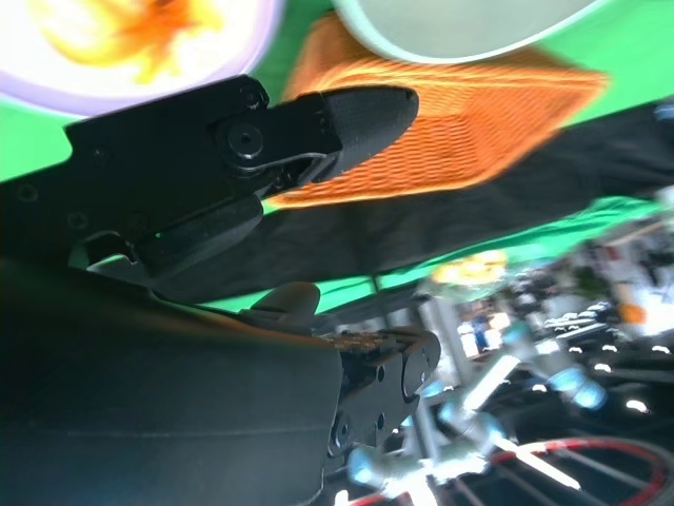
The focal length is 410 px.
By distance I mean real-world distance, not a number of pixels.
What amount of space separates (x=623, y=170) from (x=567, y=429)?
5.551 meters

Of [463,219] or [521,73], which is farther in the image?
[463,219]

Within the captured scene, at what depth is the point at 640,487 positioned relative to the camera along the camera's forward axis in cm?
388.1

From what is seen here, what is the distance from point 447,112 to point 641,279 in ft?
18.380

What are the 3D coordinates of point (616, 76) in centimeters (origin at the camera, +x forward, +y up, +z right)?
(52.3, 22.8, 35.4)

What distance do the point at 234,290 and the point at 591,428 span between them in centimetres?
593.7

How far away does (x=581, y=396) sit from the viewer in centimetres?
107.8

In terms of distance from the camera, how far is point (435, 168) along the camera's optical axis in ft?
1.574

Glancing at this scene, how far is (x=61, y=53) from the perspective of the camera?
0.832 feet

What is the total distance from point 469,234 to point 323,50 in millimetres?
729

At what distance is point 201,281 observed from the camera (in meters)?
0.863

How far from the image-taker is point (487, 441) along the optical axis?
1.511m

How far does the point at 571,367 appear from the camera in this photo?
1.050 metres

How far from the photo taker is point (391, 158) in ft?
1.493

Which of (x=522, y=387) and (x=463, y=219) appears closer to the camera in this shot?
(x=463, y=219)

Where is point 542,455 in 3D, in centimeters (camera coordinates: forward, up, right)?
(505.2, -254.7, 249.1)

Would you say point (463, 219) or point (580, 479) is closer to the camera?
point (463, 219)
